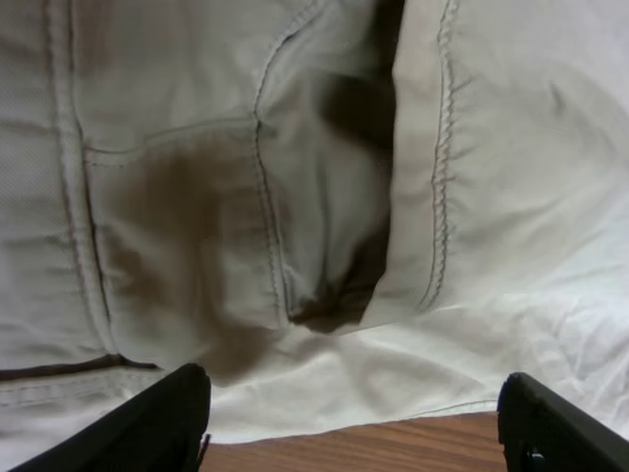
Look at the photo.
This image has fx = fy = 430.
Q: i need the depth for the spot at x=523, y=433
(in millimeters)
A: 79 mm
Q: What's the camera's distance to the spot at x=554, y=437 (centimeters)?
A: 6.7 cm
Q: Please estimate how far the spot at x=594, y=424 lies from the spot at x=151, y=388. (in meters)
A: 0.076 m
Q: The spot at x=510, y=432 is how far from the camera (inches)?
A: 3.3 in
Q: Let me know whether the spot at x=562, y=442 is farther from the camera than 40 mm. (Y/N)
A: Y
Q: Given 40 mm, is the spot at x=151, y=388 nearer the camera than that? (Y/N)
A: N
